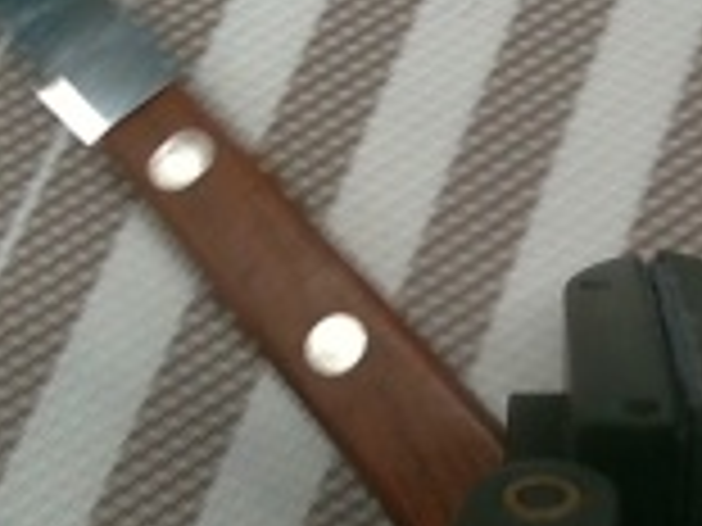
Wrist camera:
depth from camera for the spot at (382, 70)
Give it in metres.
0.123 metres
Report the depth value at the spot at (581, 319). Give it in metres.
0.084 metres
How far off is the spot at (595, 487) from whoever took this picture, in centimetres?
6.8 centimetres
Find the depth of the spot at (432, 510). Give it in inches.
3.4 inches
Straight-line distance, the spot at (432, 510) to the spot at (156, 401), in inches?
1.7 inches
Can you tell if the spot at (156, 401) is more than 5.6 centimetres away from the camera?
yes
